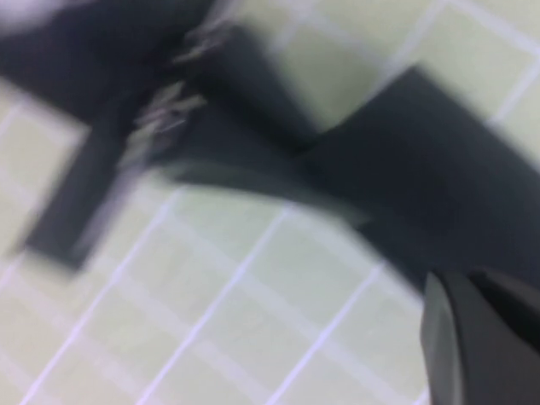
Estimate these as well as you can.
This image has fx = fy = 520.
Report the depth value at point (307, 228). 24.5 cm
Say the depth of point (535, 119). 22.7 cm
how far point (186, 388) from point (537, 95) 21.1 cm
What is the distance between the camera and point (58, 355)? 27.2 cm
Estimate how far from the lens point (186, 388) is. 25.5 cm
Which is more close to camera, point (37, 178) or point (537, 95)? Point (537, 95)
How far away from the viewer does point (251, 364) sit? 24.8 cm
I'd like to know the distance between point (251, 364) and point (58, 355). 10.4 cm
